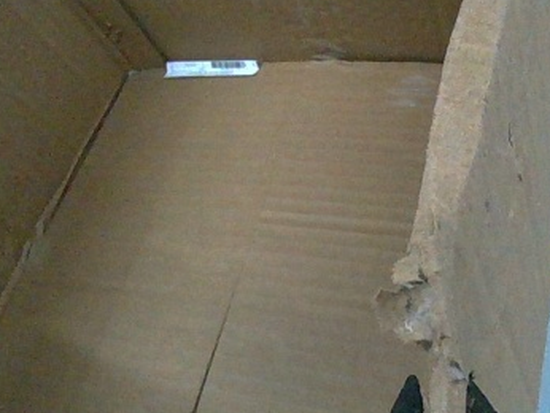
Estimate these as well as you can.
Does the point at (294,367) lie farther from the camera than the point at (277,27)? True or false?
False
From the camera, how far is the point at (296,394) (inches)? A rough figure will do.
About 11 inches
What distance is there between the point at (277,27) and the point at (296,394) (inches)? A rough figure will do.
About 8 inches
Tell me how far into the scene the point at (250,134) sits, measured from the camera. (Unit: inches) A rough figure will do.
About 15 inches
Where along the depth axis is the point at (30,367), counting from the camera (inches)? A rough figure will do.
About 14 inches
